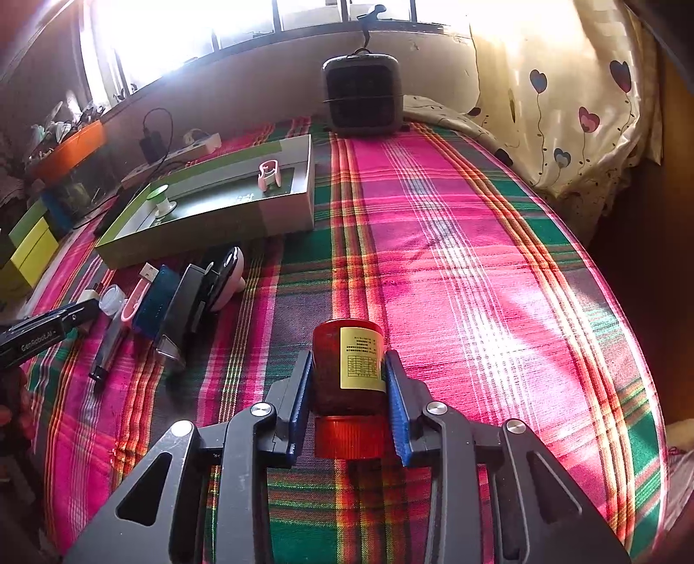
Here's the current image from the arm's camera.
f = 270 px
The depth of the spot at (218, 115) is 17.9 inches.
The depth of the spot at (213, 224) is 7.6 inches.
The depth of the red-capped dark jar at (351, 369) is 3.8 inches.
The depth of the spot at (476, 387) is 4.6 inches.
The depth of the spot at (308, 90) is 17.3 inches.
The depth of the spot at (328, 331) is 4.2 inches.
